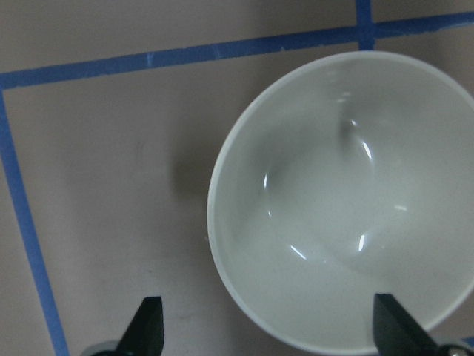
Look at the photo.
1. Robot, how far are your fingertips from the bowl at column 341, row 198?
8.4 cm.
